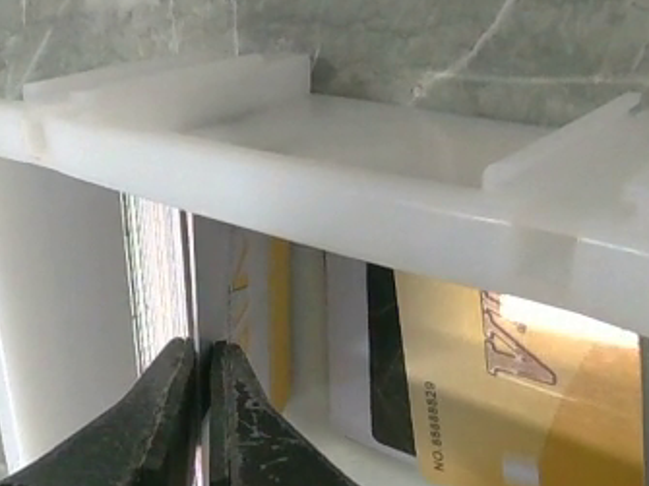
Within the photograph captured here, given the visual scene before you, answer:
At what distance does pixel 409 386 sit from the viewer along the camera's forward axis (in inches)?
7.58

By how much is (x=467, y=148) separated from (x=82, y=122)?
2.62 inches

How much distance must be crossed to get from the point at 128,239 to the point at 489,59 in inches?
3.50

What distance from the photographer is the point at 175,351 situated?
129 mm

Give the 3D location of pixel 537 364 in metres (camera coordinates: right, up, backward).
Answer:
(0.045, -0.026, -0.169)

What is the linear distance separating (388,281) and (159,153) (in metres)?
0.085

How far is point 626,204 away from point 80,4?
193 mm

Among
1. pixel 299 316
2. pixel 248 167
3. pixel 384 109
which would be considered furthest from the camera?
pixel 299 316

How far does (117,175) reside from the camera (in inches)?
4.76

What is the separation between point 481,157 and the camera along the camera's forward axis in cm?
13.0

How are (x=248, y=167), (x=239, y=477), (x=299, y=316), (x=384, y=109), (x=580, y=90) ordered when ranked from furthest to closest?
(x=299, y=316), (x=384, y=109), (x=580, y=90), (x=248, y=167), (x=239, y=477)

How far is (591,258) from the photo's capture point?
0.264ft

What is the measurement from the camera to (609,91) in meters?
0.150

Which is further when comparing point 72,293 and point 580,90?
point 72,293

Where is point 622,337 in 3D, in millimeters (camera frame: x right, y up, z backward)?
(58, -19, -155)

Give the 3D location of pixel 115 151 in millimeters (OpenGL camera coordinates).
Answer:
(-34, 15, -119)

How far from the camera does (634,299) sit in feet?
0.259

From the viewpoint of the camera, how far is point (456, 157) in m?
0.129

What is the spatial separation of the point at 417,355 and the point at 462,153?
6.9 cm

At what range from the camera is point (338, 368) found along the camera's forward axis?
0.207 meters

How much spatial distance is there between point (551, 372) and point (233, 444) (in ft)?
0.320

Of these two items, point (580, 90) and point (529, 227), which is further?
point (580, 90)

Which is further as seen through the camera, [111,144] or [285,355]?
[285,355]
